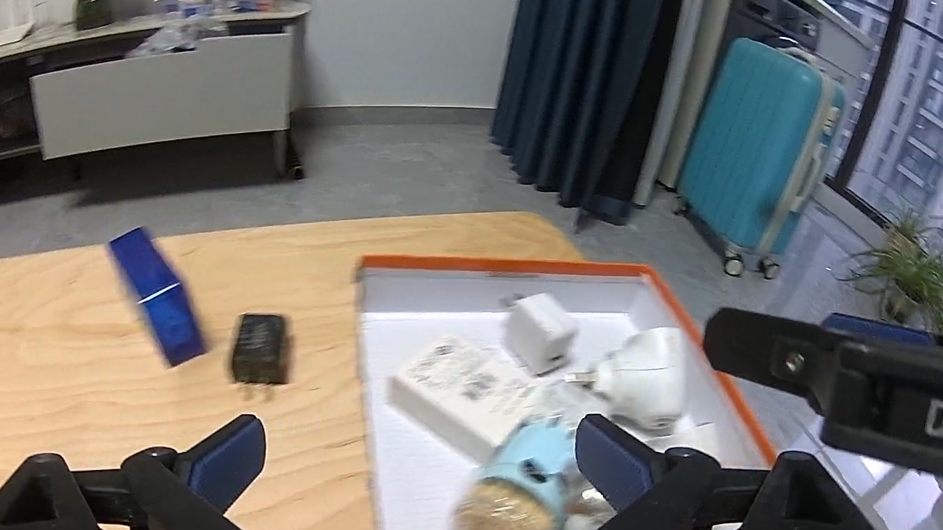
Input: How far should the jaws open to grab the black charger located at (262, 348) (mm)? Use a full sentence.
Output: A gripper closing on the black charger located at (262, 348) needs an opening of about 37 millimeters.
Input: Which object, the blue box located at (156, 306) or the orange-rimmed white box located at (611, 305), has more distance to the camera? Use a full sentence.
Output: From the camera's viewpoint, the farther of the blue box located at (156, 306) and the orange-rimmed white box located at (611, 305) is the orange-rimmed white box.
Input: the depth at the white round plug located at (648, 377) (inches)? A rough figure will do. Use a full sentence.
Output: The range from the camera to the white round plug located at (648, 377) is 12 inches.
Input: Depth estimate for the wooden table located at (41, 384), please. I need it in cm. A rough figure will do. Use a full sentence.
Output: Relative to the camera, the wooden table located at (41, 384) sits at a depth of 28 centimeters.
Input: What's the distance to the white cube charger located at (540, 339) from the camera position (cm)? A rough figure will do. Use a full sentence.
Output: From the viewpoint of this photo, the white cube charger located at (540, 339) is 33 centimeters away.
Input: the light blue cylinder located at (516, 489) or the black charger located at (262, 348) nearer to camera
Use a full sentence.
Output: Looking at the light blue cylinder located at (516, 489) and the black charger located at (262, 348), what sits nearer the lens is the light blue cylinder.
